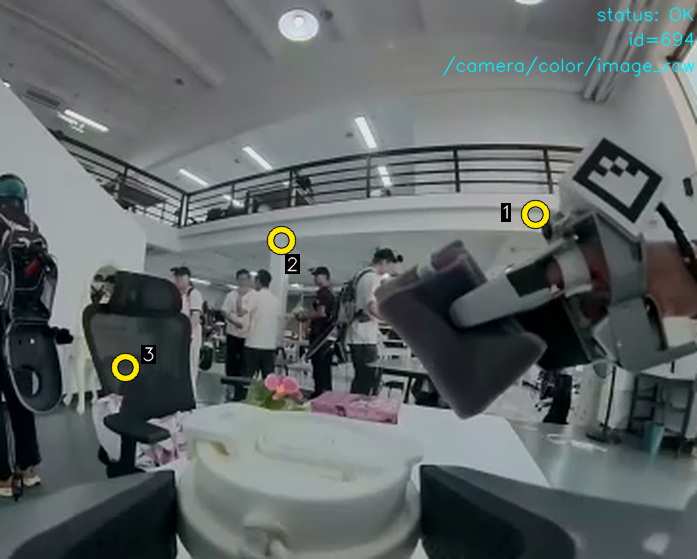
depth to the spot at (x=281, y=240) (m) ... 4.59
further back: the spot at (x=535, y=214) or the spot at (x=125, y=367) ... spot at (x=535, y=214)
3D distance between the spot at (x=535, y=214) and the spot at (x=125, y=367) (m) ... 4.28
